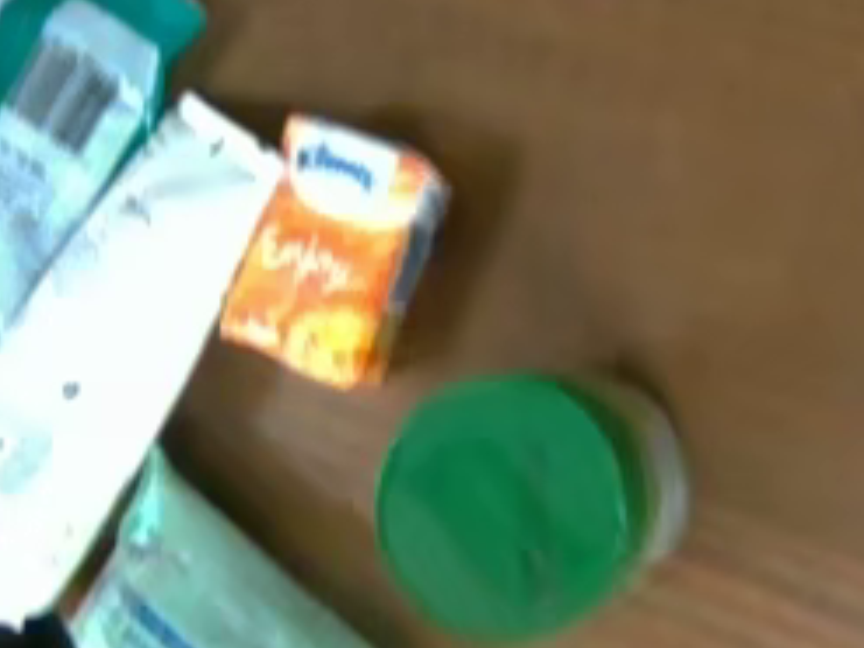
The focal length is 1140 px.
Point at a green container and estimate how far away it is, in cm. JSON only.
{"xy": [529, 478], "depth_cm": 27.6}
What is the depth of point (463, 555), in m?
0.279
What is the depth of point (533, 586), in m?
0.273
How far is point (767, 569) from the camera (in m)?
0.341
